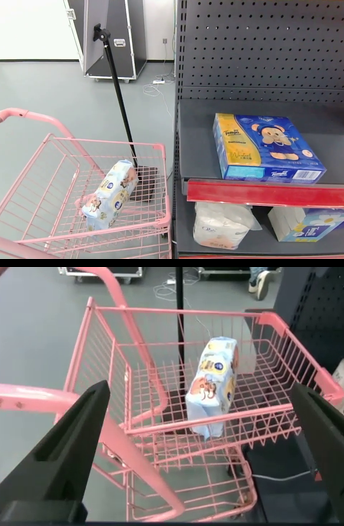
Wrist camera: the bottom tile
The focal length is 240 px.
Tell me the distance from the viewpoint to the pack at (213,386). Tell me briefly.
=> The pack at (213,386) sits about 18.0 in away.
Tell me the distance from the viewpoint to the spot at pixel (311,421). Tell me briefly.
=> The spot at pixel (311,421) sits about 4.1 in away.
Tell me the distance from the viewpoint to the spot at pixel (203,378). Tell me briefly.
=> The spot at pixel (203,378) sits about 18.4 in away.
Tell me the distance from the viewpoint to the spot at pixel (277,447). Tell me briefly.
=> The spot at pixel (277,447) sits about 38.0 in away.
